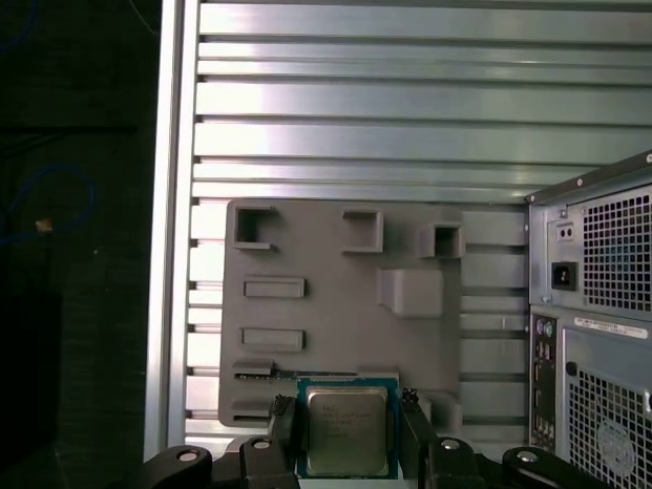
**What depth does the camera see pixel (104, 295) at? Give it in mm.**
1227 millimeters

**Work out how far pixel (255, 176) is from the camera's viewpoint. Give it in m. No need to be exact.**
0.39 meters

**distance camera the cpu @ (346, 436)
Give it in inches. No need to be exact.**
6 inches

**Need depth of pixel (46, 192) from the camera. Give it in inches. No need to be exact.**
49 inches

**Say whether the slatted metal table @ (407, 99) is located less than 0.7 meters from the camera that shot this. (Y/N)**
Y

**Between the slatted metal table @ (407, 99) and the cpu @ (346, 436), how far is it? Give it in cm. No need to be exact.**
33 centimeters

